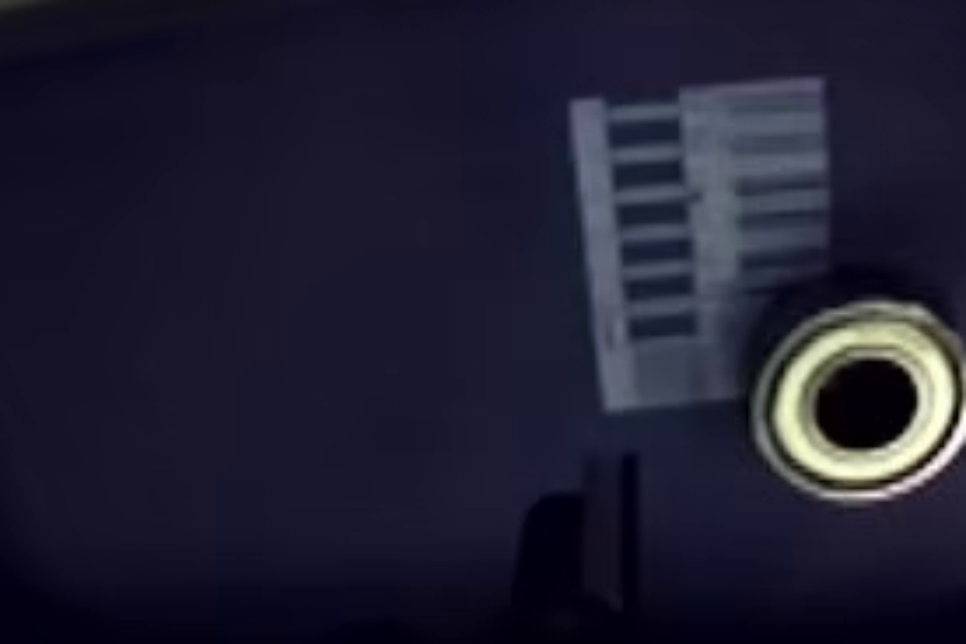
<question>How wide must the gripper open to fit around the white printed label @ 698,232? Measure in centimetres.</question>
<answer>around 3.5 cm</answer>
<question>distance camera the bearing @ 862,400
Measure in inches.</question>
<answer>around 7.9 in</answer>
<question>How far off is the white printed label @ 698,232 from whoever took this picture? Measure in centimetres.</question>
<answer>around 19.5 cm</answer>
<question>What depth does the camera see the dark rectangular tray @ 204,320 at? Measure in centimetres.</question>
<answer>around 20.1 cm</answer>
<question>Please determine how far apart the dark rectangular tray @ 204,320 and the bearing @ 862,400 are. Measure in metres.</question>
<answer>around 0.102 m</answer>
